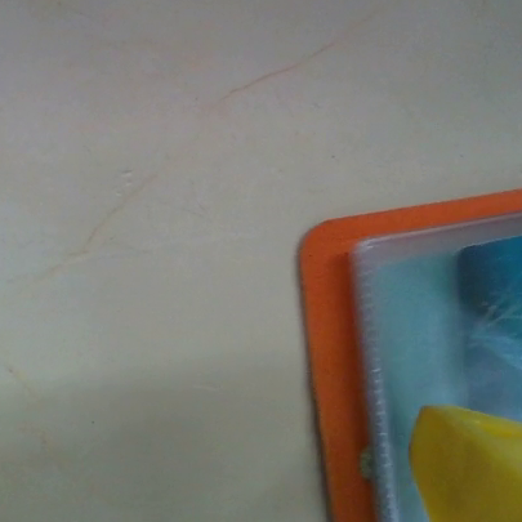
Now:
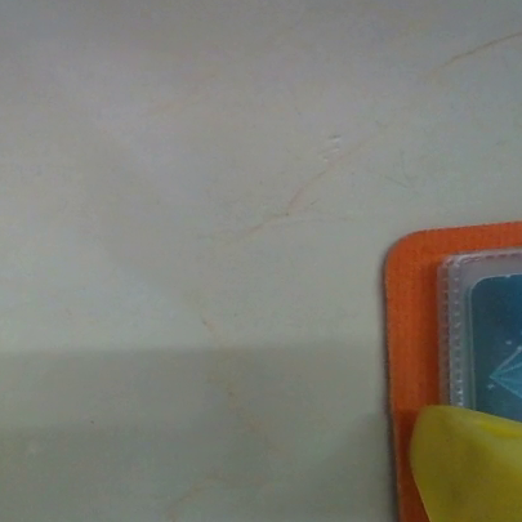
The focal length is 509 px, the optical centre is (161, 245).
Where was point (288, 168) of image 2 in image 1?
[81, 205]
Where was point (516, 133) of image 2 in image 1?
[295, 159]
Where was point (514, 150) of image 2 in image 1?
[295, 175]
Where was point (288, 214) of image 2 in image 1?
[86, 251]
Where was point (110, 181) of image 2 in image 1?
out of view
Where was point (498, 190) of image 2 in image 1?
[285, 213]
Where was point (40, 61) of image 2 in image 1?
out of view
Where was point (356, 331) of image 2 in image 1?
[167, 362]
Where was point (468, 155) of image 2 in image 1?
[255, 182]
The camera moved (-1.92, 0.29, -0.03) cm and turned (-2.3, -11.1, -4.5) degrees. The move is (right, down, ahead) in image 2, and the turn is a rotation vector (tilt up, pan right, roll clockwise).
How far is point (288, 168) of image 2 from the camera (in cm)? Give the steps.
Same point in image 1: (81, 205)
Lens distortion: small
Corrected for the turn = (81, 205) rotated by (2.3, 11.1, 4.5) degrees = (184, 183)
Shift in x = 184 - 288 = -104 px
Pixels from centre = 184 - 161 = 23 px
Depth = (focal length * move right - pixels from centre * move ahead) / shift = (509 * (-1.92) - 23 * (-0.03)) / (-104) = (-977.28 - (-0.69)) / (-104) = -976.59 / (-104) = 9.4 cm
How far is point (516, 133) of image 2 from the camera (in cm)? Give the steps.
Same point in image 1: (295, 159)
Lens distortion: small
Corrected for the turn = (295, 159) rotated by (2.3, 11.1, 4.5) degrees = (417, 146)
Shift in x = 417 - 516 = -99 px
Pixels from centre = 417 - 161 = 256 px
Depth = (focal length * move right - pixels from centre * move ahead) / shift = (509 * (-1.92) - 256 * (-0.03)) / (-99) = (-977.28 - (-7.68)) / (-99) = -969.6 / (-99) = 9.8 cm
